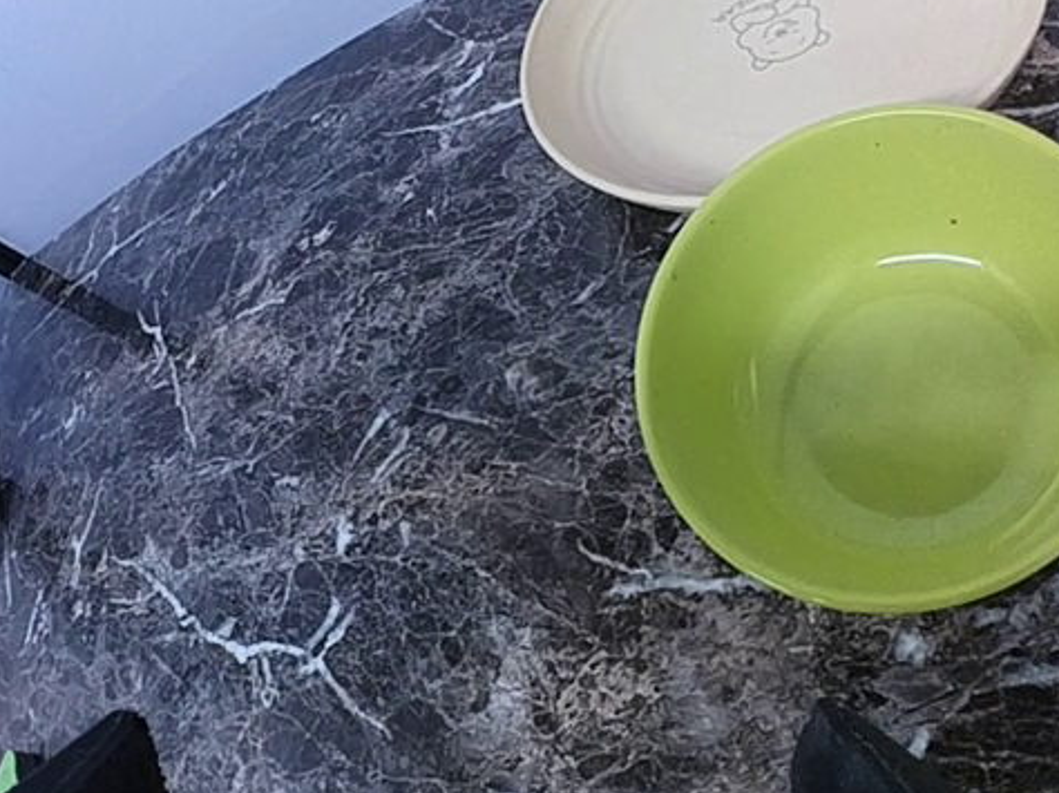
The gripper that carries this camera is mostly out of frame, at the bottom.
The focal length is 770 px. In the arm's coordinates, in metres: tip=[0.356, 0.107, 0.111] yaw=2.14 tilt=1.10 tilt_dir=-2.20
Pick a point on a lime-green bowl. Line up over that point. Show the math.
Lime-green bowl: at (903, 331)
Going straight down, the gripper lands at: (723, 761)
Offset right in the image ≈ 0.066 m
Offset up in the image ≈ 0.093 m
Image right, in the arm's axes = (cos(yaw), sin(yaw)) = (cos(2.14), sin(2.14)) = (-0.539, 0.842)
Image up, in the arm's axes = (-sin(yaw), cos(yaw)) = (-0.842, -0.539)
Move = offset right × image right + offset up × image up = 0.066 × (-0.539, 0.842) + 0.093 × (-0.842, -0.539) = (-0.114, 0.005) m
Target = tip + move = (0.356, 0.107) + (-0.114, 0.005) = (0.242, 0.112) m
Length of the move = √((-0.114)² + 0.005²) = 0.114 m
Lined up to begin with (within 0.02 m)? 0.114 ≥ 0.02, so no
